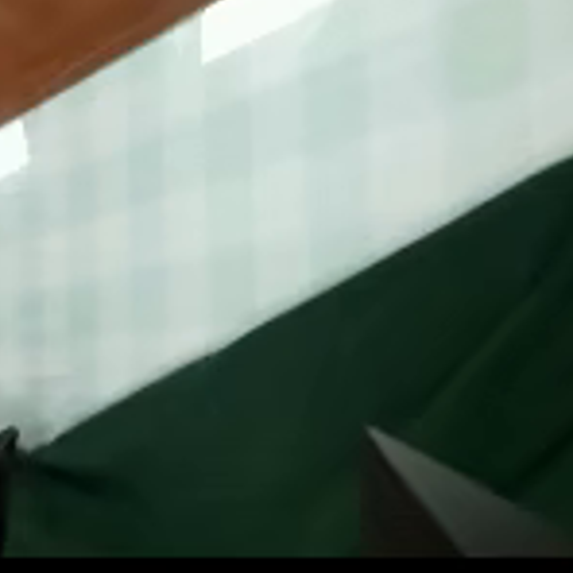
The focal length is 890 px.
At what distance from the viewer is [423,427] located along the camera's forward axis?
0.355 meters

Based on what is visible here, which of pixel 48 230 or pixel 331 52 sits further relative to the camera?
pixel 48 230

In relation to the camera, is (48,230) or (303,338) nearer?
(303,338)

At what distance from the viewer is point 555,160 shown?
0.322 m

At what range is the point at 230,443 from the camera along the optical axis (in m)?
0.437

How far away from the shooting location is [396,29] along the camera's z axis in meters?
0.375

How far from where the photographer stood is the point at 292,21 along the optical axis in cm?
42.2

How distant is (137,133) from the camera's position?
519 mm

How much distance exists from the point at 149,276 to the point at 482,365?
23.2cm

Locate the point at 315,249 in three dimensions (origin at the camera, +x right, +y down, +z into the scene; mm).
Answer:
(13, -17, 408)

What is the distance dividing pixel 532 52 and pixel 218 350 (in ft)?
0.692

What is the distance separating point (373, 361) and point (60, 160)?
309 millimetres

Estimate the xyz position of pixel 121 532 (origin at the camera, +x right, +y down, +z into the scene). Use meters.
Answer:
(-0.091, 0.137, 0.486)

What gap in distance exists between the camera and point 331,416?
0.394m

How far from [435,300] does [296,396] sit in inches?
3.44

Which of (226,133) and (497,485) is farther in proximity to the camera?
(226,133)

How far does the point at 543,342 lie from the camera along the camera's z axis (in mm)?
318

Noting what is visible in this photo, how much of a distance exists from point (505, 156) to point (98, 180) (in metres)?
0.294

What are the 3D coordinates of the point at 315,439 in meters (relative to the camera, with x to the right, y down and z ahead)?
(0.013, 0.068, 0.400)

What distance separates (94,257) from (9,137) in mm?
161

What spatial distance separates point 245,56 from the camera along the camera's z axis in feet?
1.467
